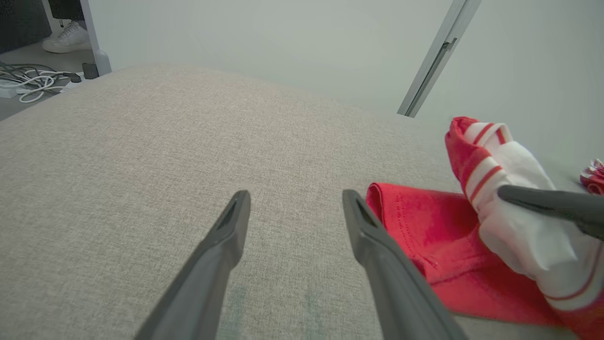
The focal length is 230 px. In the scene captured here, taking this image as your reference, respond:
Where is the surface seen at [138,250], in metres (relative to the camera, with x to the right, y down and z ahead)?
(-0.107, 0.047, 0.150)

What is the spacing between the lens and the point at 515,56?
63.0 cm

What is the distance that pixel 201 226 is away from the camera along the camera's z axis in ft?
0.558

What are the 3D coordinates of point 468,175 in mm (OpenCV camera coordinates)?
(125, -3, 171)

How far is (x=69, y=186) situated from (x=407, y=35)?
0.768 metres

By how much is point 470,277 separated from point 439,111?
733 millimetres

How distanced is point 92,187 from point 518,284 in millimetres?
339

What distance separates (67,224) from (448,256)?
27.5 centimetres

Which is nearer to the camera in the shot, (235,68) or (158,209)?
(158,209)

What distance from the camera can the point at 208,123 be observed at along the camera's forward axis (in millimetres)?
267

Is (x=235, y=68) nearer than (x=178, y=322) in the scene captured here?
No

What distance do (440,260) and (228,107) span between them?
11.38 inches

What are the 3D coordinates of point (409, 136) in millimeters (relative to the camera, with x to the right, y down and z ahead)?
(166, -66, 354)

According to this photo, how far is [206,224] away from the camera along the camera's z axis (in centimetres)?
17.1

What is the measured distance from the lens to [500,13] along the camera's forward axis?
1.888 feet

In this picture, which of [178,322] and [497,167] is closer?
[178,322]

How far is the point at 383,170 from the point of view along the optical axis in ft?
0.867

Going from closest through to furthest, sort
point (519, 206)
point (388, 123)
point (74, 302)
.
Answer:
point (74, 302)
point (519, 206)
point (388, 123)

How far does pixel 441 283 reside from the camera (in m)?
0.164

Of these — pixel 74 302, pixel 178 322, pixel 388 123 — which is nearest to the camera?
pixel 178 322

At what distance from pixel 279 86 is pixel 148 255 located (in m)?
0.360

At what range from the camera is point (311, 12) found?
2.008ft

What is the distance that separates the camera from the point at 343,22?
2.032 ft
